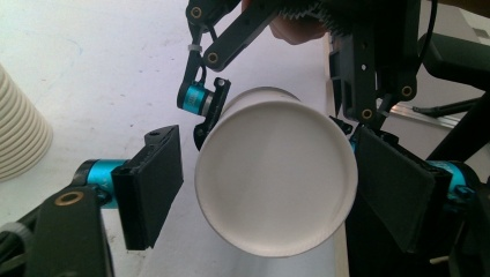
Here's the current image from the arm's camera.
(1) Tell me the width of the white paper cup at (x=276, y=167) in the real world. Answer in cm. Round it.
Solution: 5
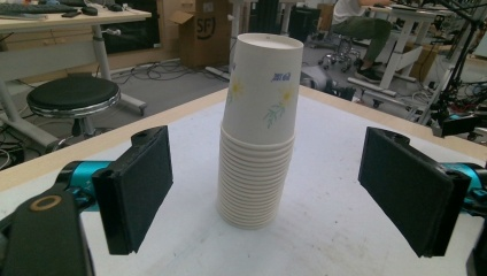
(2) Tell me the width of the cream-white paper cup at (x=259, y=116) in the real world. Answer in cm. Round it.
Solution: 5
